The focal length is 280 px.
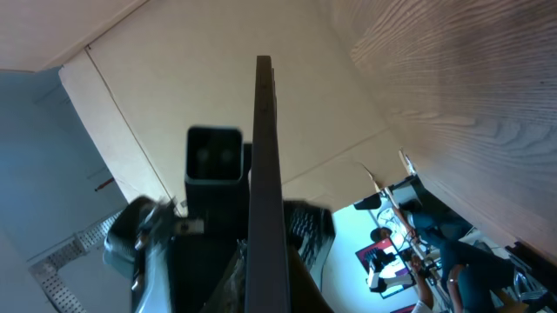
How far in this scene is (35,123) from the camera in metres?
2.195

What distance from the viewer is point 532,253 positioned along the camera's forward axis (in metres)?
0.366

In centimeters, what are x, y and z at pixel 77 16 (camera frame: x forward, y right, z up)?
(66.5, -47.1, 33.0)

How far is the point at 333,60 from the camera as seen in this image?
2.572ft

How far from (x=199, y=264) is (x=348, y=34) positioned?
1.926ft

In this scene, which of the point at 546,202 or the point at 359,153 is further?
the point at 359,153

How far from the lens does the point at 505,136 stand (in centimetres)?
27.6

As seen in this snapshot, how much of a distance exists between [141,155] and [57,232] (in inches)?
66.52

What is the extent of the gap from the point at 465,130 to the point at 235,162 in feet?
0.998

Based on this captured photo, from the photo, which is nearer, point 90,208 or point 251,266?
point 251,266

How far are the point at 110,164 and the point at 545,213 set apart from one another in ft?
3.250

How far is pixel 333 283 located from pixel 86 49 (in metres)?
4.103

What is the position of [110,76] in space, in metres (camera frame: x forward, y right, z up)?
(0.837, -0.493, 0.235)

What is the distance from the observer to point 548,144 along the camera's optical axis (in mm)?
225

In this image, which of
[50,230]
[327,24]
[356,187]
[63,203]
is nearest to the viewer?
[327,24]

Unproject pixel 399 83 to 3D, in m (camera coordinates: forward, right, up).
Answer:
(0.482, 0.211, 0.123)

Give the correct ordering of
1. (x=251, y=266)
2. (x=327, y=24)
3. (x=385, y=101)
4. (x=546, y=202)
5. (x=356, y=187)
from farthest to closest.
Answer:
1. (x=356, y=187)
2. (x=327, y=24)
3. (x=385, y=101)
4. (x=546, y=202)
5. (x=251, y=266)

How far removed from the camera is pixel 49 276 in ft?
6.029

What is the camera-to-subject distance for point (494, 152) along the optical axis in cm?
31.4

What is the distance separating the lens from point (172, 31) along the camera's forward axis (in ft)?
2.642

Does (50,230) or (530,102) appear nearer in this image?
(530,102)

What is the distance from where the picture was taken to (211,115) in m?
0.830

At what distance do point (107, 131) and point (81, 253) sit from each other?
164.8cm

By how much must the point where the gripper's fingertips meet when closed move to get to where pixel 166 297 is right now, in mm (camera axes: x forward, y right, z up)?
(72, -65, -50)

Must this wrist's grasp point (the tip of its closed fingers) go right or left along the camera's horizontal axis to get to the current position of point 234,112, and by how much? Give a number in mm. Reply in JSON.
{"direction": "left", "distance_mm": 120}

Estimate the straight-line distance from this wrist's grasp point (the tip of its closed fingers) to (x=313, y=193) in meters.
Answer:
0.759

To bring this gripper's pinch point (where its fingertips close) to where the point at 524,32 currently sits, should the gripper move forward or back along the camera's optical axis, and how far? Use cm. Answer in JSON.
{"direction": "forward", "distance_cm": 9.2}
